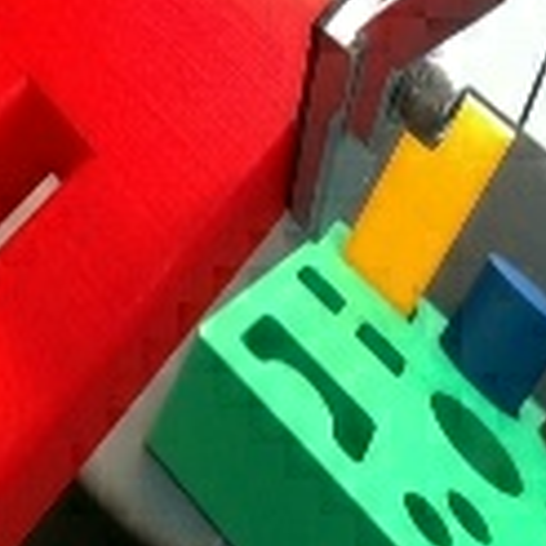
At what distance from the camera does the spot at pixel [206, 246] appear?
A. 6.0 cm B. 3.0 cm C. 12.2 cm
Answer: C
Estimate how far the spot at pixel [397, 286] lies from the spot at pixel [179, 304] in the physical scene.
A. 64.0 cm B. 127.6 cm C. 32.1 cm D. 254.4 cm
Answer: C
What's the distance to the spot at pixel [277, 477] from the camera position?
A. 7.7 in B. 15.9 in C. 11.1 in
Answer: C
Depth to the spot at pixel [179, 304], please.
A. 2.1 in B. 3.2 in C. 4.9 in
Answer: C
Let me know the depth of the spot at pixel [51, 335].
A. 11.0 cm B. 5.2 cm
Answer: A
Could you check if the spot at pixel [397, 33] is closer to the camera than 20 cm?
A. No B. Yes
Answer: B
